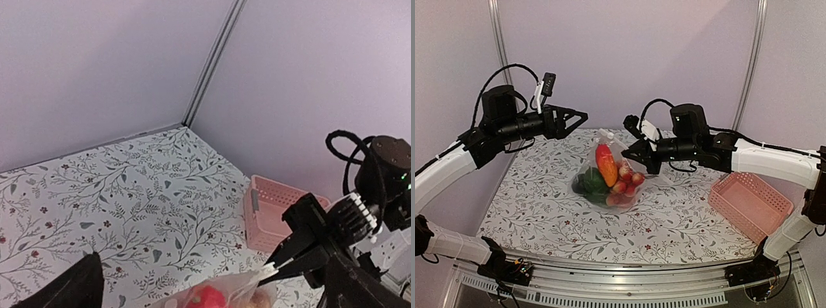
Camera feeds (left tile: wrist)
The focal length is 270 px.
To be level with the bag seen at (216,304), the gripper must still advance 48 mm.
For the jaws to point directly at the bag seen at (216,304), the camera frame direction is down.
